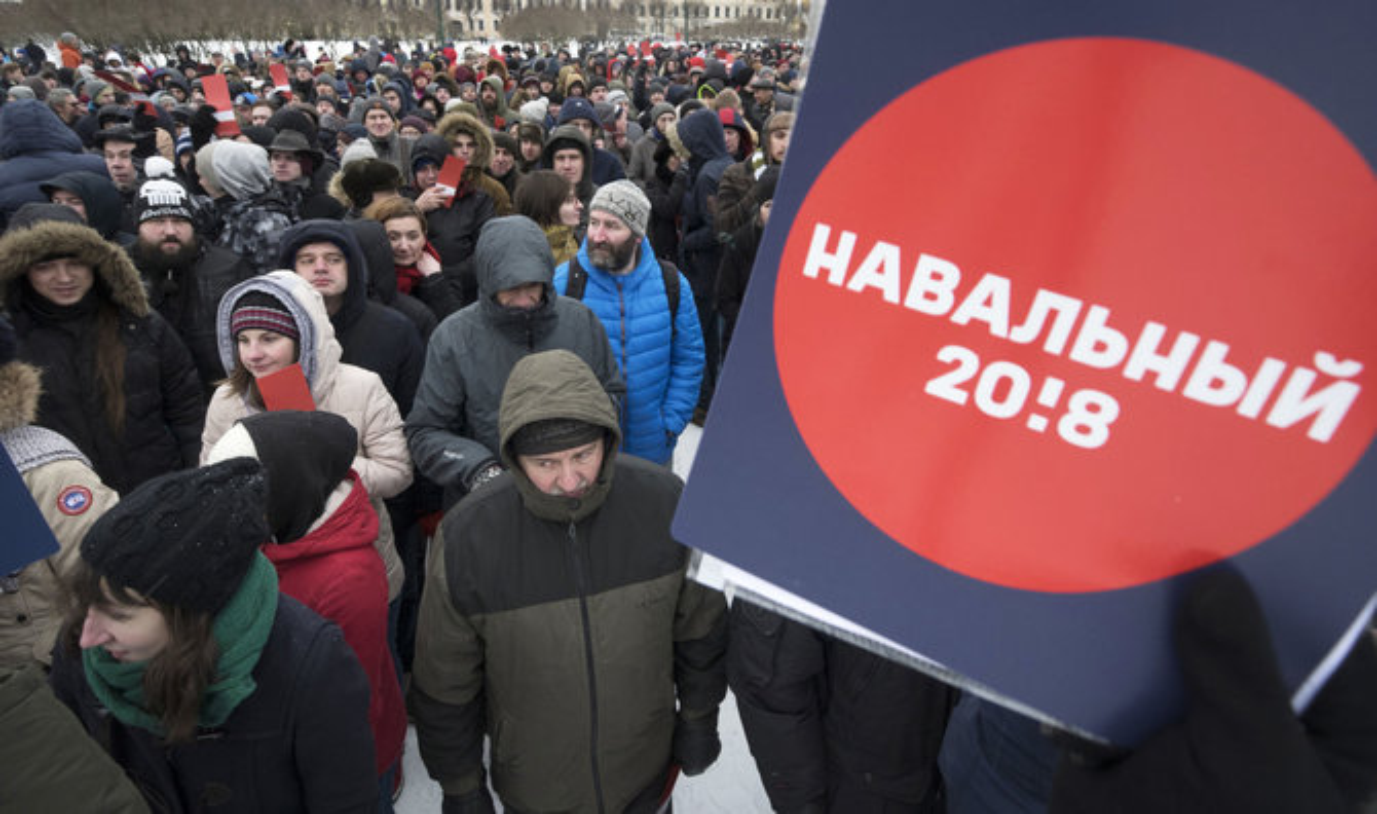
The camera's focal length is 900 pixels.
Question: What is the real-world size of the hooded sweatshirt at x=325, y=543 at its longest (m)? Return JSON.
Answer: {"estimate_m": 0.67}

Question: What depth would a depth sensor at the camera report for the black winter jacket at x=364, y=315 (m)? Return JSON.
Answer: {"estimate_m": 2.52}

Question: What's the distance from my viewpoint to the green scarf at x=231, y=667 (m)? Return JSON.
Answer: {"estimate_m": 1.35}

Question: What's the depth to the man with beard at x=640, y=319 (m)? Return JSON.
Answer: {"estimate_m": 2.66}

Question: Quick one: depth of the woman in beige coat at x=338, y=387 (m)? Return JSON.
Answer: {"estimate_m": 2.15}

